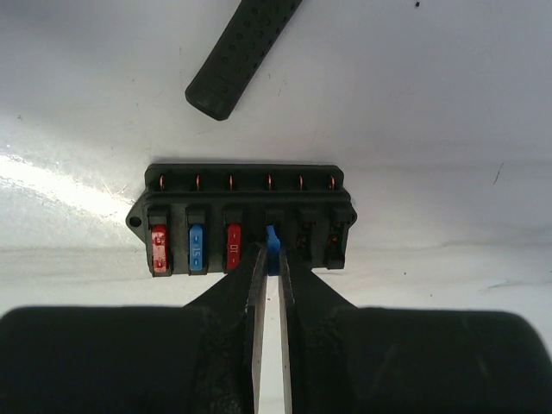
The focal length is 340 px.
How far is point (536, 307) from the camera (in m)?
0.244
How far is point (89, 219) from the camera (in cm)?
16.3
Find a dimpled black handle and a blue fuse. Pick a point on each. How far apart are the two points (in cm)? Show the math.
Dimpled black handle: pixel (254, 29), depth ≈ 13.2 cm
Blue fuse: pixel (196, 232), depth ≈ 14.8 cm
Gap in the image plane ≈ 8.5 cm
Depth gap = 14.8 - 13.2 = 1.6 cm
Straight-line distance = √(gap in the image plane² + depth gap²) = √(8.5² + 1.6²) = 8.6 cm
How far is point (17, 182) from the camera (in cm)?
15.1
